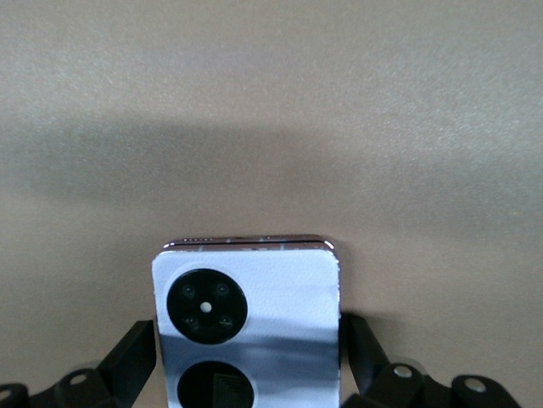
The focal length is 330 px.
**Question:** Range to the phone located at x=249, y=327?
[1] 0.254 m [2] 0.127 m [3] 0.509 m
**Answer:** [2] 0.127 m

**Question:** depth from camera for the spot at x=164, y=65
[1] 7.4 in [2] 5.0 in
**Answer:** [2] 5.0 in

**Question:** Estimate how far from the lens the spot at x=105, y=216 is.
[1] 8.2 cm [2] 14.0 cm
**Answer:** [2] 14.0 cm

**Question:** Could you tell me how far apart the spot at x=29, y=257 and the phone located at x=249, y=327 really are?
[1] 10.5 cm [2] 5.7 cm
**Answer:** [1] 10.5 cm

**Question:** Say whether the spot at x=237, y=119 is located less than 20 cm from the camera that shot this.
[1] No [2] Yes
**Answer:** [2] Yes

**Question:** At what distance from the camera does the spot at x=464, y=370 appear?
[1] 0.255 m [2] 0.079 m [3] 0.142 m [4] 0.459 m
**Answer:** [3] 0.142 m

